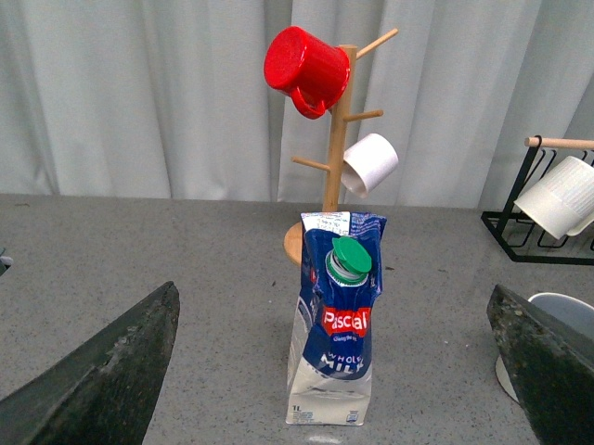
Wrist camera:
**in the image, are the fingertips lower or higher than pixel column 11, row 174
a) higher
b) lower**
b

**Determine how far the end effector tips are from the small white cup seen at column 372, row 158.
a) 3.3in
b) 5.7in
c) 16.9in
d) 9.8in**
c

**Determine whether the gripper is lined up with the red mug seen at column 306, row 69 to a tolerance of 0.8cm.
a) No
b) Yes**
a

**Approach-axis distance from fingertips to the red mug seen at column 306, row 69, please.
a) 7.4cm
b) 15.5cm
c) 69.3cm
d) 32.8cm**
d

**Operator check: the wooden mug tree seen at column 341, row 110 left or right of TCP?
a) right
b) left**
a

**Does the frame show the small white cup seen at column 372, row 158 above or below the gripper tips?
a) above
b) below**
a

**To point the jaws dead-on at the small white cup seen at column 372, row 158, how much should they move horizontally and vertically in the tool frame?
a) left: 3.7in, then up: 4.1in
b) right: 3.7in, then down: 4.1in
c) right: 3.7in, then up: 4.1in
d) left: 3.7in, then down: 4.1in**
b

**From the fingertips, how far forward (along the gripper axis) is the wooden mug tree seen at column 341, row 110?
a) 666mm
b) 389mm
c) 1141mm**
b

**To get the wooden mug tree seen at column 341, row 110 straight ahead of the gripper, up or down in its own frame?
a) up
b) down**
b

